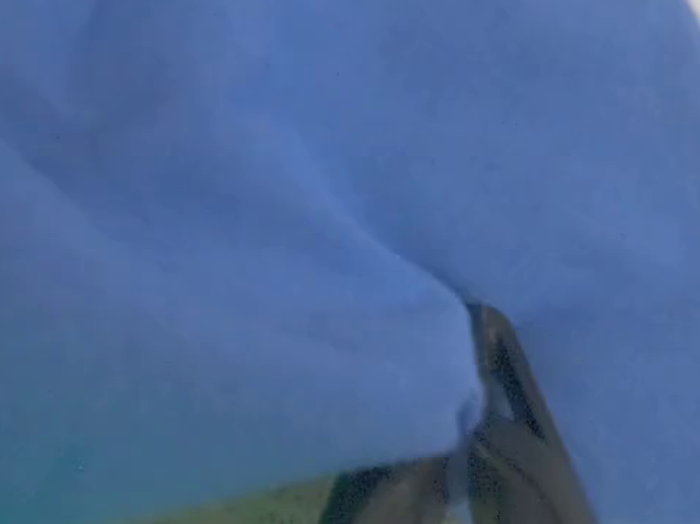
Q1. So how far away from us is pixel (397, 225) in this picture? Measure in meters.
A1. Pixel (397, 225) sits about 0.101 meters away.

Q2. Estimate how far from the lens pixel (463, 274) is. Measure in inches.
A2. It's about 4.0 inches away.

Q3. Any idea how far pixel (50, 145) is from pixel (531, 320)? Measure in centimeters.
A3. About 6.8 centimeters, straight-line.

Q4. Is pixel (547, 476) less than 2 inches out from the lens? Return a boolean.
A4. False

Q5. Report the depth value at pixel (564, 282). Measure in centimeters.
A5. Its depth is about 10.4 centimeters.

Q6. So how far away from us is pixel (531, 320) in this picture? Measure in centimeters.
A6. Depth: 10.4 centimeters.

